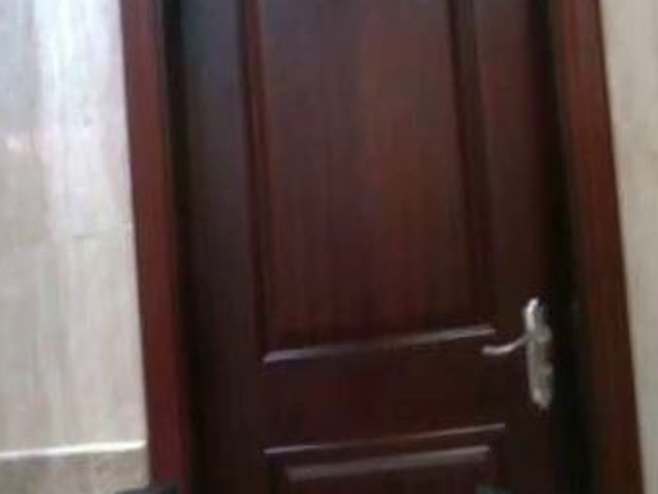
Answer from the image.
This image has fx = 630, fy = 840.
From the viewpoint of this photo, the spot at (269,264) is 1.210 m away.
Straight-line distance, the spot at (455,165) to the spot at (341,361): 0.347 m.
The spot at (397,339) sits 1.186 m from the camera.
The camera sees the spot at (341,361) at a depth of 1.189 m.
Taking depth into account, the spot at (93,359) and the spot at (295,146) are 0.478 m apart.
